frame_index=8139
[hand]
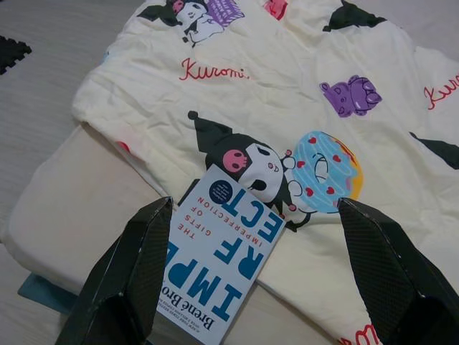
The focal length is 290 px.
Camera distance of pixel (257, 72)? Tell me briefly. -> The camera is 55.8 cm from pixel (257, 72).
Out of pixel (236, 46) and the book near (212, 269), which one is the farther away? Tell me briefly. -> I think pixel (236, 46).
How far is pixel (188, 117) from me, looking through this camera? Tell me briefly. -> Somewhere near 49.0 cm.
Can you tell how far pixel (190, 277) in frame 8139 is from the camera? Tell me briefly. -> Depth: 36.7 cm.
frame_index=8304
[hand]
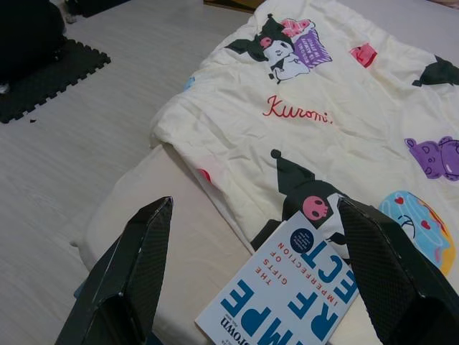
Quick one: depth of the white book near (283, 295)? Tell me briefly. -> That's 37.1 cm.
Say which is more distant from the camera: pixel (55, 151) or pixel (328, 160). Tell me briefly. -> Pixel (55, 151), by depth.
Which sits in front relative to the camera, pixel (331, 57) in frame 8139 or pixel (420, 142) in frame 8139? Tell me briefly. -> I'd say pixel (420, 142) in frame 8139.
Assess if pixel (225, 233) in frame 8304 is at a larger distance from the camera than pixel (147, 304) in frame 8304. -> yep
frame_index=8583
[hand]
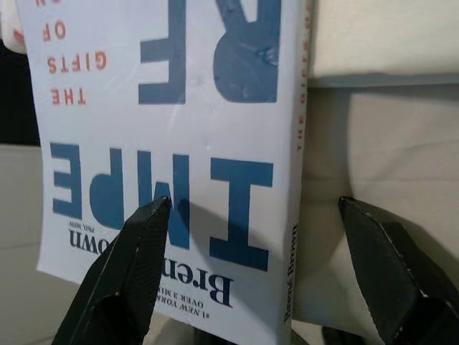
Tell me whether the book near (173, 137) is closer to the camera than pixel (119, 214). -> yep
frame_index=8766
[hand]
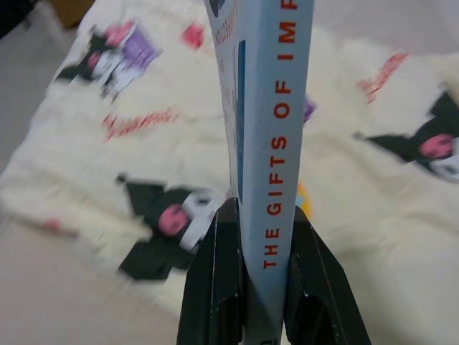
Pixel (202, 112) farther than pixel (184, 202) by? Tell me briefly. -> 9.9 cm behind.
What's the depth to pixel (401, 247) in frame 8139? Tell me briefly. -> Maybe 7.9 cm.
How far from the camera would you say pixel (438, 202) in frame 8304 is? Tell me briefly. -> It's about 45.7 cm away.
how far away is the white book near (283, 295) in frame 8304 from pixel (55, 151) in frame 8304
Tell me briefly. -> I'd say 94.8 cm.
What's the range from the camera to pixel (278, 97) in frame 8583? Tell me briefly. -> Around 8.9 cm.
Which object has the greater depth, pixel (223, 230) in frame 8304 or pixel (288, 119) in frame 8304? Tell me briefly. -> Pixel (288, 119) in frame 8304 is the more distant one.
